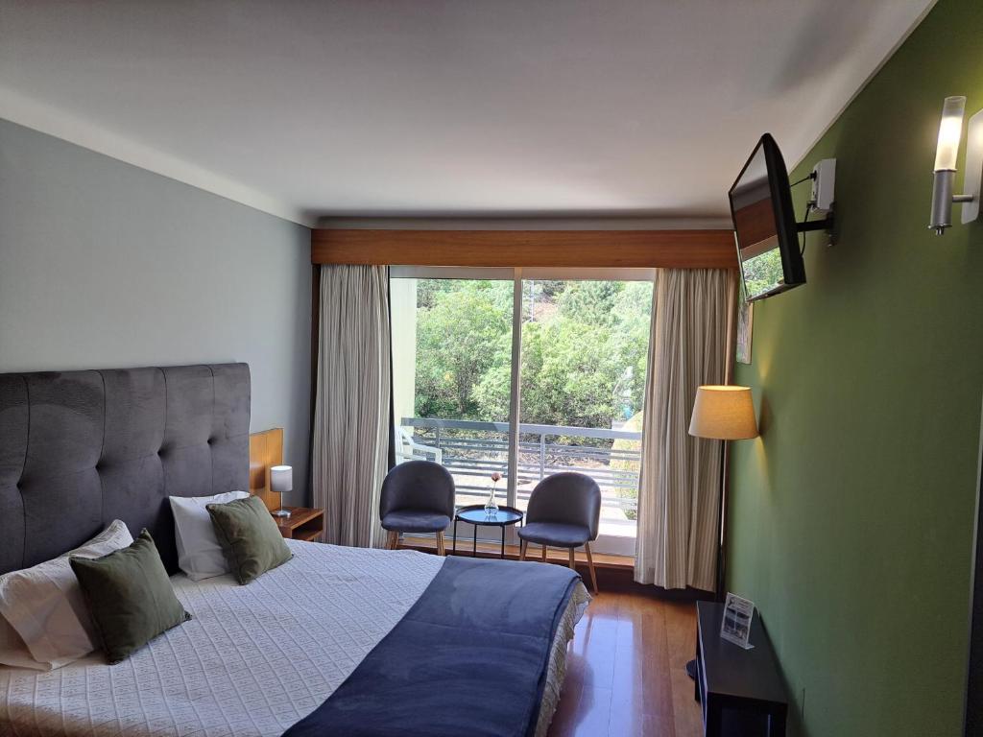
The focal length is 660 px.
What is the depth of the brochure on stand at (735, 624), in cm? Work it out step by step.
Opposite edges: (742, 597), (735, 644)
Actual size ≈ 21.2 cm
Apparent size = √((742 − 735)² + (644 − 597)²) = 48 px
Depth = focal length × actual size / apparent size = 660 × 21.2 / 48 = 291.5 cm
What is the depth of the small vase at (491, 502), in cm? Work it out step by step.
Opposite edges: (490, 488), (493, 513)
Actual size ≈ 18.2 cm
Apparent size = √((493 − 490)² + (513 − 488)²) = 25 px
Depth = focal length × actual size / apparent size = 660 × 18.2 / 25 = 480.5 cm
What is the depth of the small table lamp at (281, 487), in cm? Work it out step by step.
Opposite edges: (281, 464), (281, 517)
Actual size ≈ 34.7 cm
Apparent size = 517 − 464 = 53 px
Depth = focal length × actual size / apparent size = 660 × 34.7 / 53 = 432.1 cm
